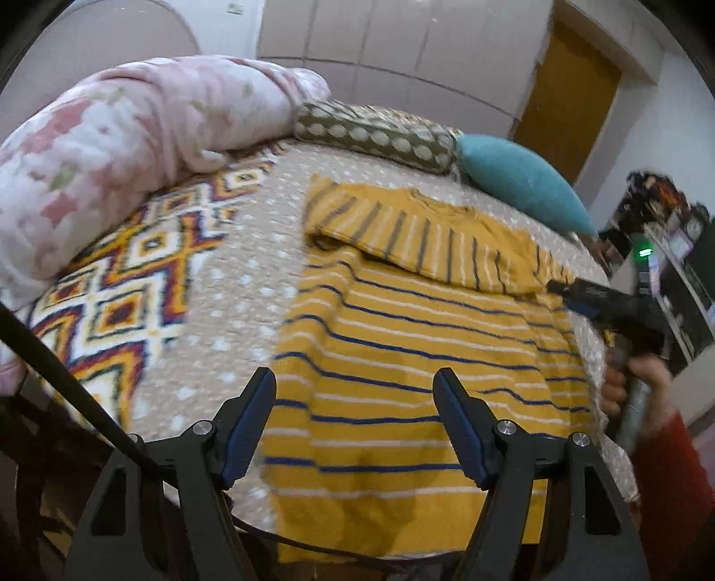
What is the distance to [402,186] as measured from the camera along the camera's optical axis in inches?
21.38

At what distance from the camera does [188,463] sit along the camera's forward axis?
5.5cm

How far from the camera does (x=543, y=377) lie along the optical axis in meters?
0.26

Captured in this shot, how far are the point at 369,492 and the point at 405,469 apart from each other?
0.03m

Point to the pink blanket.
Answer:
(125, 147)

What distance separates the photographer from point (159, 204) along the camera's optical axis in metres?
0.37

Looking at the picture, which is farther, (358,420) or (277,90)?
(277,90)

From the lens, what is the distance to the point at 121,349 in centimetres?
19.8

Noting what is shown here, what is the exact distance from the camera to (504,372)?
255 millimetres

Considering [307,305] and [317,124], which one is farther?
[317,124]

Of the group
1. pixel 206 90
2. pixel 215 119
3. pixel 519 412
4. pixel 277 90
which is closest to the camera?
pixel 519 412

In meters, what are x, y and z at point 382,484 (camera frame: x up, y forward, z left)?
(-0.134, 0.167, -0.020)

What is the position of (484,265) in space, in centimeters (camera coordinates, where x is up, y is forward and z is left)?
(4.9, 36.4, -18.5)

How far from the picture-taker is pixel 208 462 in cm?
6.1

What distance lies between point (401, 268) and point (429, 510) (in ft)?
0.89

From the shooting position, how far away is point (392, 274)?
33.2cm

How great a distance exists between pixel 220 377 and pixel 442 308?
24.4 centimetres

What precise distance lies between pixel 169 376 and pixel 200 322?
0.212 ft
